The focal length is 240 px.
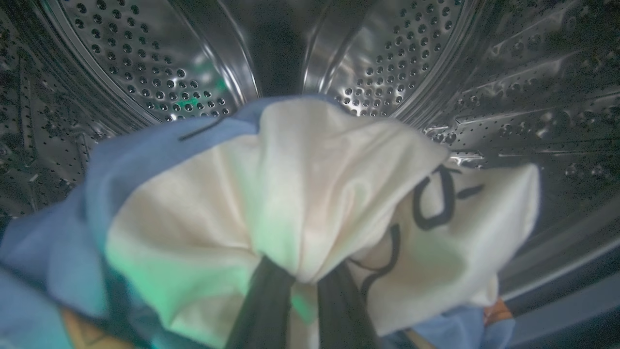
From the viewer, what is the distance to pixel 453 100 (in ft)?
0.886

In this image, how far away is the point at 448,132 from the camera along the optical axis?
0.286 meters

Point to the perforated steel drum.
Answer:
(387,57)

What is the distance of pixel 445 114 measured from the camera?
0.920 feet

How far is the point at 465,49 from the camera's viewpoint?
23.9 cm

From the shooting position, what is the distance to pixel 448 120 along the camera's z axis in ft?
0.923

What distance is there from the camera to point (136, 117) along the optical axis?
0.893 feet

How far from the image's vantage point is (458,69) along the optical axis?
25.3 centimetres

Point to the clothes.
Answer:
(290, 183)
